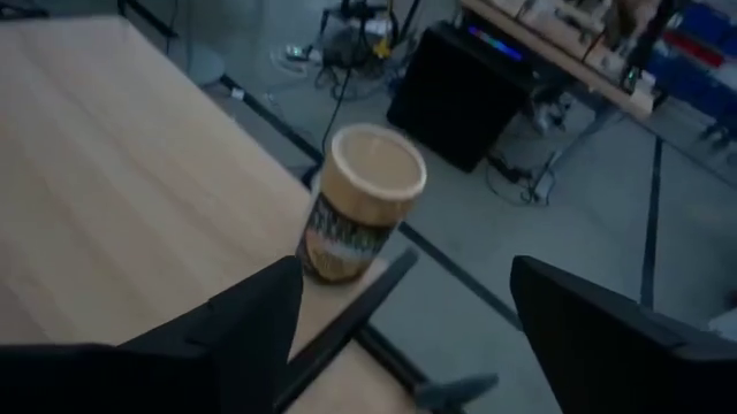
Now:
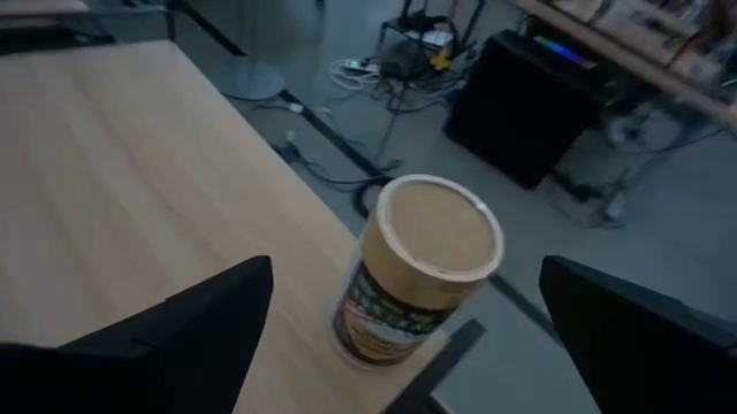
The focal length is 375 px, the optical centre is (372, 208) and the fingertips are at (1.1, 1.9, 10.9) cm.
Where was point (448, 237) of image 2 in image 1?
[386, 169]
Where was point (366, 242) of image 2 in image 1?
[324, 175]
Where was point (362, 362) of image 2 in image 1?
[320, 284]
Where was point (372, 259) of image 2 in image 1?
[328, 187]
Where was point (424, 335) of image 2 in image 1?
[369, 252]
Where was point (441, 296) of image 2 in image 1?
[381, 213]
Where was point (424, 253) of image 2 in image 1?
[369, 178]
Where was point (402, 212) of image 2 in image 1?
[351, 151]
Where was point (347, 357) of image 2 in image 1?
[308, 282]
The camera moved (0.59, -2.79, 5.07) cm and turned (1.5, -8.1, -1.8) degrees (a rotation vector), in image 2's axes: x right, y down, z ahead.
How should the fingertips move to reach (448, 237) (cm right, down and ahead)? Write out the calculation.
Match in image 1: (386, 169)
Lens distortion: small
Corrected for the turn = (386, 169) rotated by (-1.5, 8.1, 1.8) degrees = (441, 180)
Parallax in y = 180 - 237 = -57 px
Pixels from centre = 180 - 208 = -28 px
Depth = (focal length * move down - pixels from centre * move ahead) / parallax = (375 * (-2.79) - (-28) * 5.07) / (-57) = (-1046.25 - (-141.96)) / (-57) = -904.29 / (-57) = 15.9 cm
Right of the camera = (x - centre x) * depth / focal length = (448 - 372) * 15.9 / 375 = 3.2 cm
Down from the camera = (y - centre y) * depth / focal length = (237 - 208) * 15.9 / 375 = 1.2 cm
Offset = (right, down, depth) - fingertips = (3.2, 1.2, 15.9) - (1.1, 1.9, 10.9) = (2.1, -0.7, 5.0) cm
If I closed now, would that point be between the fingertips? no
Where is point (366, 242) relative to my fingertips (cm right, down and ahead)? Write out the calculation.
Match in image 1: (324, 175)
Lens distortion: small
Corrected for the turn = (324, 175) rotated by (-1.5, 8.1, 1.8) degrees = (378, 184)
Parallax in y = 184 - 242 = -58 px
Pixels from centre = 184 - 208 = -24 px
Depth = (focal length * move down - pixels from centre * move ahead) / parallax = (375 * (-2.79) - (-24) * 5.07) / (-58) = (-1046.25 - (-121.68)) / (-58) = -924.57 / (-58) = 15.9 cm
Right of the camera = (x - centre x) * depth / focal length = (366 - 372) * 15.9 / 375 = -0.3 cm
Down from the camera = (y - centre y) * depth / focal length = (242 - 208) * 15.9 / 375 = 1.4 cm
Offset = (right, down, depth) - fingertips = (-0.3, 1.4, 15.9) - (1.1, 1.9, 10.9) = (-1.4, -0.5, 5.0) cm
If I closed now, would that point be between the fingertips? no
